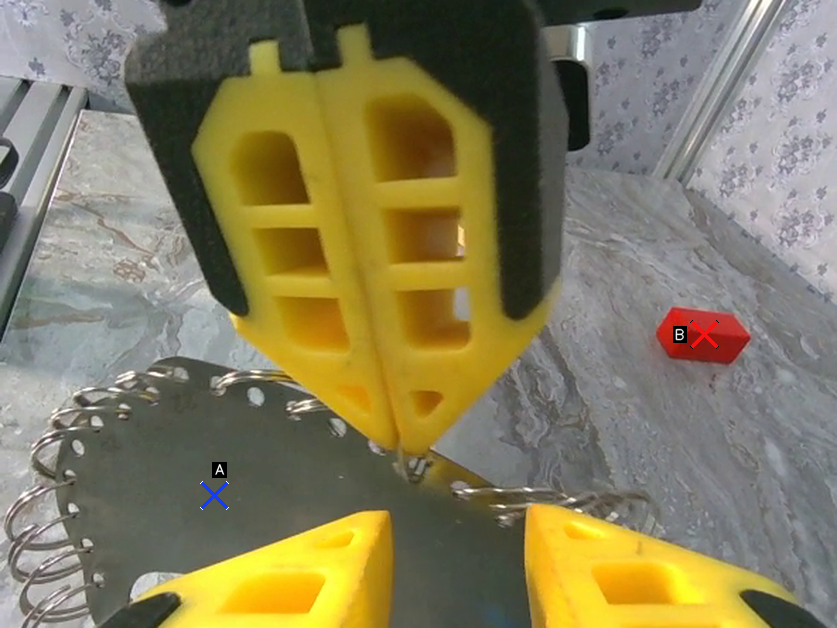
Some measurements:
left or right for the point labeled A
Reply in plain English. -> Left, no doubt.
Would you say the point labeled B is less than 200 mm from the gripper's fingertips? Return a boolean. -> False
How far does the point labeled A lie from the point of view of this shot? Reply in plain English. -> 138 mm or so.
